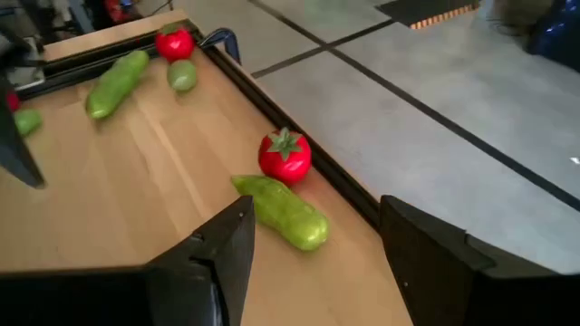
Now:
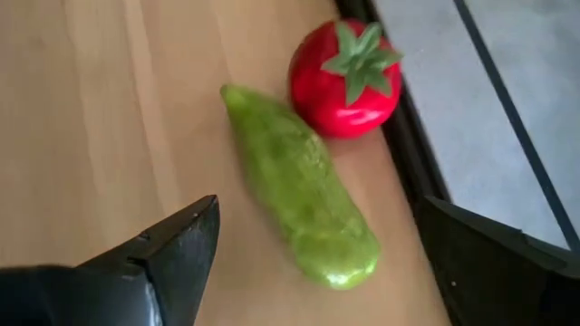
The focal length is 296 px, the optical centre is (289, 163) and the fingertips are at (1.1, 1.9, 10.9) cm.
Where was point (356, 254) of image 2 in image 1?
[311, 220]
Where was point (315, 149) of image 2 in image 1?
[278, 185]
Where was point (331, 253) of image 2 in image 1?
[299, 222]
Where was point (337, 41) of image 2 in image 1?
[270, 139]
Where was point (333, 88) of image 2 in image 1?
[275, 158]
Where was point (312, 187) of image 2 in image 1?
[281, 200]
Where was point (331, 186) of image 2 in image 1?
[290, 197]
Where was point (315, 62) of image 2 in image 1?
[264, 151]
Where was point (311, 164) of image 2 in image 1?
[278, 191]
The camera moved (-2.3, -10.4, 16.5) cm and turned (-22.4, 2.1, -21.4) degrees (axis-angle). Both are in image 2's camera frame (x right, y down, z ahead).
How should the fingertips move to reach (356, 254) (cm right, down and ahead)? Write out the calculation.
Same point in image 1: (311, 220)
Lens distortion: small
Corrected for the turn = (311, 220) rotated by (22.4, -2.1, 21.4) degrees = (300, 108)
Shift in y = 108 - 254 = -146 px
Pixels from centre = 108 - 163 = -55 px
Depth = (focal length × move down - pixels from centre × move ahead) / shift = (296 × (-10.4) - (-55) × 16.5) / (-146) = (-3078.4 - (-907.5)) / (-146) = -2170.9 / (-146) = 14.9 cm
Right of the camera = (x - centre x) × depth / focal length = (356 - 289) × 14.9 / 296 = 3.4 cm
Down from the camera = (y - centre y) × depth / focal length = (254 - 163) × 14.9 / 296 = 4.6 cm
Offset = (right, down, depth) - fingertips = (3.4, 4.6, 14.9) - (1.1, 1.9, 10.9) = (2.3, 2.7, 4.0) cm
Would the fingertips close on that exact spot? no
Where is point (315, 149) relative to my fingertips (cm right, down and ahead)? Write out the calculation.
Same point in image 1: (278, 185)
Lens distortion: small
Corrected for the turn = (278, 185) rotated by (22.4, -2.1, 21.4) degrees = (281, 61)
Shift in y = 61 - 149 = -88 px
Pixels from centre = 61 - 163 = -102 px
Depth = (focal length × move down - pixels from centre × move ahead) / shift = (296 × (-10.4) - (-102) × 16.5) / (-88) = (-3078.4 - (-1683)) / (-88) = -1395.4 / (-88) = 15.9 cm
Right of the camera = (x - centre x) × depth / focal length = (315 - 289) × 15.9 / 296 = 1.4 cm
Down from the camera = (y - centre y) × depth / focal length = (149 - 163) × 15.9 / 296 = -0.8 cm
Offset = (right, down, depth) - fingertips = (1.4, -0.8, 15.9) - (1.1, 1.9, 10.9) = (0.3, -2.7, 5.0) cm
Would the fingertips close on that exact spot? no
